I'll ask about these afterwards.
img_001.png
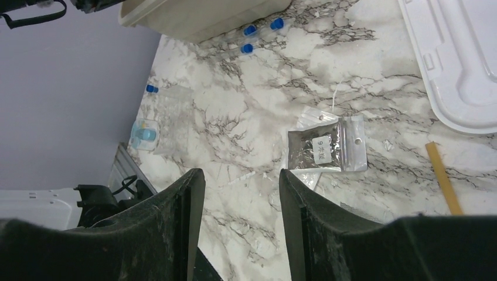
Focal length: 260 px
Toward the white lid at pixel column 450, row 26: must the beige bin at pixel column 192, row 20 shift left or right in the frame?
Right.
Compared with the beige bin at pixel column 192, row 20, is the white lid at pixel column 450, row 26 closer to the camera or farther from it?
Closer.
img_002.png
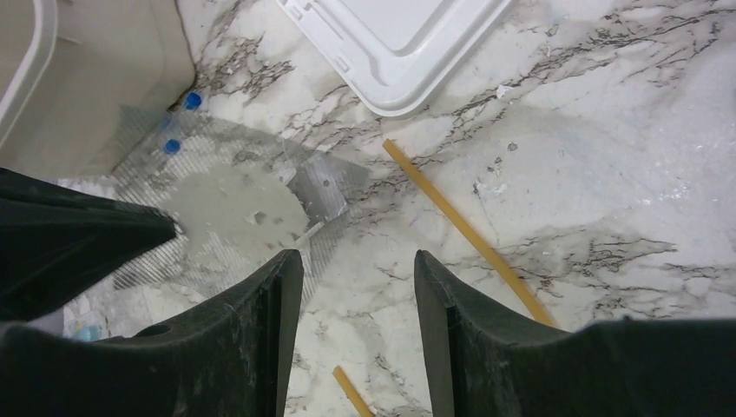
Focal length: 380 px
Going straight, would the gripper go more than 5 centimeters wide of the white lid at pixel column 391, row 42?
No.
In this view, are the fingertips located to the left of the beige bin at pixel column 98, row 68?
No.
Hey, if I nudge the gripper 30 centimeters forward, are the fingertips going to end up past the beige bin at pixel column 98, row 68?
Yes.
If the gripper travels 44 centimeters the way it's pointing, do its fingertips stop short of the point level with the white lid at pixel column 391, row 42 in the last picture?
No.
